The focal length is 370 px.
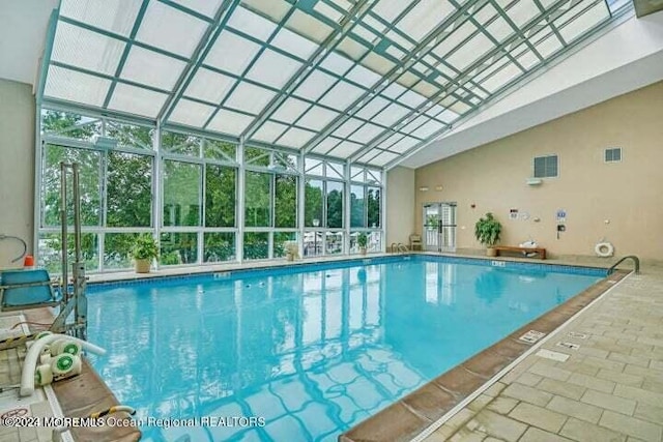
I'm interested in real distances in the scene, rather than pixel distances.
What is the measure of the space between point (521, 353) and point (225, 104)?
7471 mm

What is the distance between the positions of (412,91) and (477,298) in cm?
547

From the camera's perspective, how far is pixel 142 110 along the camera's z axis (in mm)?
7820

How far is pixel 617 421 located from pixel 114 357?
14.0ft

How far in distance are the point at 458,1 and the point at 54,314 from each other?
827 cm

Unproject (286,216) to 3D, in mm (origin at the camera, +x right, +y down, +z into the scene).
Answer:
(-1338, -123, 10844)

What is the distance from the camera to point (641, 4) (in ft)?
25.3

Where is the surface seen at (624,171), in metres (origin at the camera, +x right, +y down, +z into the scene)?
(8.11, -1.38, 10.12)

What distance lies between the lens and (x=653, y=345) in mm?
3285

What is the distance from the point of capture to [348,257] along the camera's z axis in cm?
1176

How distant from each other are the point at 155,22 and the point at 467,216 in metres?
11.2

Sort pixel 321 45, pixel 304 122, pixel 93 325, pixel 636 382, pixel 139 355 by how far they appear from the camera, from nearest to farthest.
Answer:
pixel 636 382
pixel 139 355
pixel 93 325
pixel 321 45
pixel 304 122

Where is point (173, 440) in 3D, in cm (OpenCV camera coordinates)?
(-105, 146, 243)

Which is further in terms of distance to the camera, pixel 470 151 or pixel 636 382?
pixel 470 151

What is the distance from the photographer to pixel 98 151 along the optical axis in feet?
24.9

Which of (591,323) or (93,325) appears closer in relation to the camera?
(591,323)

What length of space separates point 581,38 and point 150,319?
1128cm

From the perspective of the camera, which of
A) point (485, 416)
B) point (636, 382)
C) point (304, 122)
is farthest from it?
point (304, 122)

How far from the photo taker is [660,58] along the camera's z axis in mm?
8422

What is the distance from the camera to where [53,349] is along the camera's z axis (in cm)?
270

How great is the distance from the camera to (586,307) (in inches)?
186

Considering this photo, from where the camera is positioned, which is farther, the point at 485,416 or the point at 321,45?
the point at 321,45

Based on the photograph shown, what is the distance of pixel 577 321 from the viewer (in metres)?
4.11
